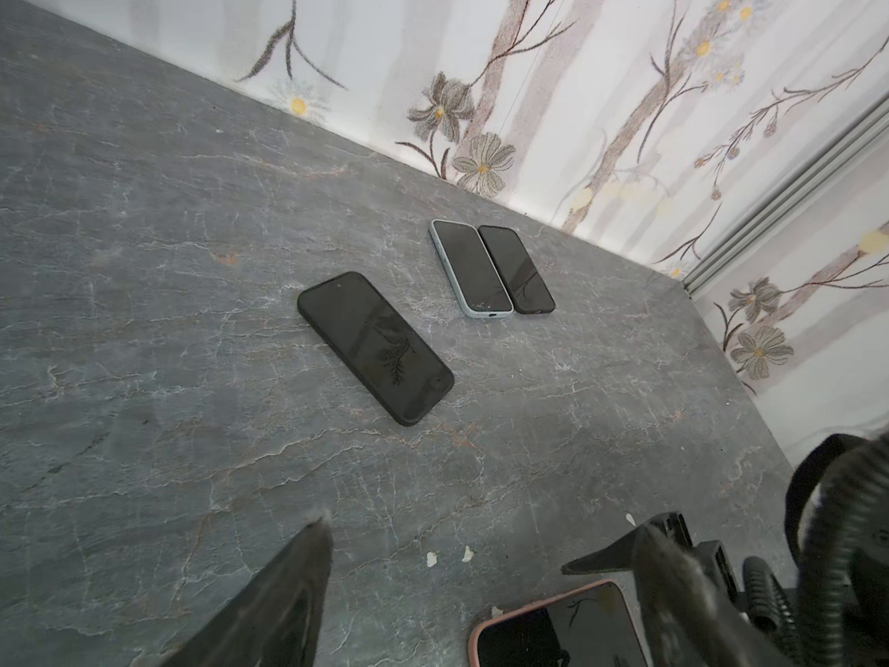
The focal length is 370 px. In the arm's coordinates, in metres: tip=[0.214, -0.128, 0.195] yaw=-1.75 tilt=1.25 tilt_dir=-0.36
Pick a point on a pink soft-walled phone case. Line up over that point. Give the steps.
Pink soft-walled phone case: at (472, 645)
Going straight down, the gripper lands at: (318, 630)
Gap right in the image ~ 0.097 m
Gap up in the image ~ -0.004 m
Image right, in the arm's axes = (cos(yaw), sin(yaw)) = (cos(-1.75), sin(-1.75)) = (-0.178, -0.984)
Image up, in the arm's axes = (-sin(yaw), cos(yaw)) = (0.984, -0.178)
Move = gap right * image right + gap up * image up = 0.097 * (-0.178, -0.984) + (-0.004) * (0.984, -0.178) = (-0.021, -0.095) m
Goal = tip + move = (0.214, -0.128) + (-0.021, -0.095) = (0.193, -0.223) m
Length of the move = sqrt((-0.021)**2 + (-0.095)**2) = 0.097 m
Lined up before moving (within 0.02 m)? 0.097 >= 0.02, so no
